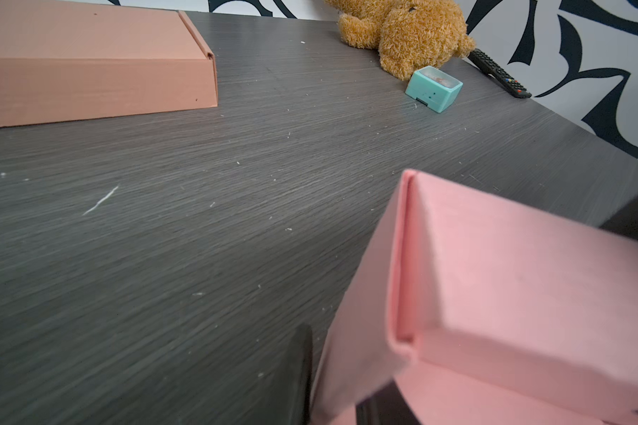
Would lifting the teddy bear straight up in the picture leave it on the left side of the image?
No
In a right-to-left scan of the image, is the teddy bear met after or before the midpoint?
Before
